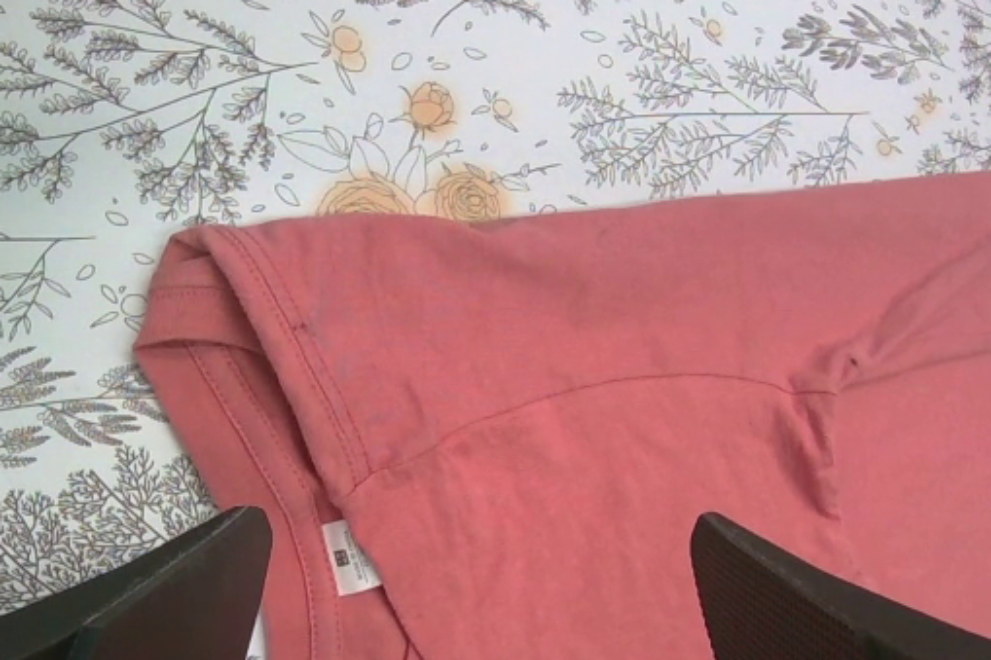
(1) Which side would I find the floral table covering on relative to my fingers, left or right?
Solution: Left.
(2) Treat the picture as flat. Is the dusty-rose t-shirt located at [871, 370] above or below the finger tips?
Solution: Above.
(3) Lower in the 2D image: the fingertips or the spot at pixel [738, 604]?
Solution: The spot at pixel [738, 604].
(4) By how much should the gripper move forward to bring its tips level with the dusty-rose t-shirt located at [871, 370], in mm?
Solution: Approx. 166 millimetres.
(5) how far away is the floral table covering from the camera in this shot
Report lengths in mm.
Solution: Approx. 246 millimetres.
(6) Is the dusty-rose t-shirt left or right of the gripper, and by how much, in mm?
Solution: 180 millimetres to the right.
